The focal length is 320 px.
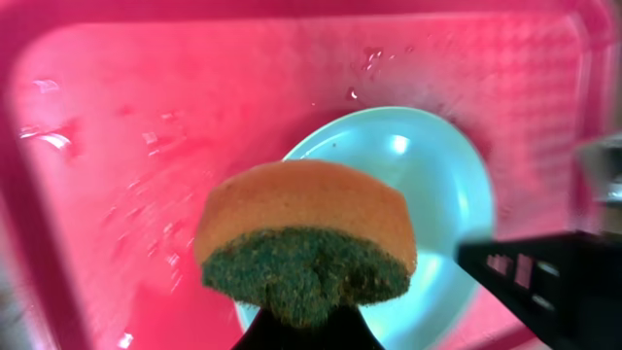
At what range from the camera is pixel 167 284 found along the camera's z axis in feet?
0.587

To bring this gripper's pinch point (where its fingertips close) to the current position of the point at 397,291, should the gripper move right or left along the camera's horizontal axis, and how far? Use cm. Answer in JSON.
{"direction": "right", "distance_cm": 2.3}

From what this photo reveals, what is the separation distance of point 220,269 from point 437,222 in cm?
20.1

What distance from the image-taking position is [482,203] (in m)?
0.242

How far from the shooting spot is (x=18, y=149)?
14.4 cm

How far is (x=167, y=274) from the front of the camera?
17.8 centimetres

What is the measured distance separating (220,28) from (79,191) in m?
0.109

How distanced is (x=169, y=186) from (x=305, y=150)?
79 millimetres

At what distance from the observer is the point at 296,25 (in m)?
0.177

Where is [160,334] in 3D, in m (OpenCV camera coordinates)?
(-0.088, 0.093, 0.183)

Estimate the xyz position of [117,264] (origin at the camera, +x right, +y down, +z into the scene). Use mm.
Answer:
(-104, 48, 168)

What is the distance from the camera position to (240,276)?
7.3 centimetres

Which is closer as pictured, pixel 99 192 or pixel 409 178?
pixel 99 192

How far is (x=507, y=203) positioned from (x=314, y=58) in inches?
8.02

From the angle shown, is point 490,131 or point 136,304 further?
point 490,131

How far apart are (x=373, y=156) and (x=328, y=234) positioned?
5.64 inches

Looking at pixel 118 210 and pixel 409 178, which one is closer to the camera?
pixel 118 210

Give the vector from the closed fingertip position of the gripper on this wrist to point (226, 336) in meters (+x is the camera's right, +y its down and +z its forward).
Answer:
(-0.052, 0.068, 0.102)

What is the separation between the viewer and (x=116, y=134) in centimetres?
15.7

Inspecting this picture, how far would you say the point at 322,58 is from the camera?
0.611 feet

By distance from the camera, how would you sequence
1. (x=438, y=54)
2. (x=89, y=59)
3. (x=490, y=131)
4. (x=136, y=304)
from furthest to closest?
(x=490, y=131), (x=438, y=54), (x=136, y=304), (x=89, y=59)

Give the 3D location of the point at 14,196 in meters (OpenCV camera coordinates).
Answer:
(-0.139, 0.010, 0.146)

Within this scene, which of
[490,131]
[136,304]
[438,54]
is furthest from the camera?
[490,131]

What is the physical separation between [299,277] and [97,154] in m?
0.139

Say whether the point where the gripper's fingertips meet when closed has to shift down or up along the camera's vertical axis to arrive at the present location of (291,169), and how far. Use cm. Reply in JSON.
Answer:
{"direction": "up", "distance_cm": 3.5}

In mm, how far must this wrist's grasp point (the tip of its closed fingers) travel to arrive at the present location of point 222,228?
35

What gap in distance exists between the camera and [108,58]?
0.150m
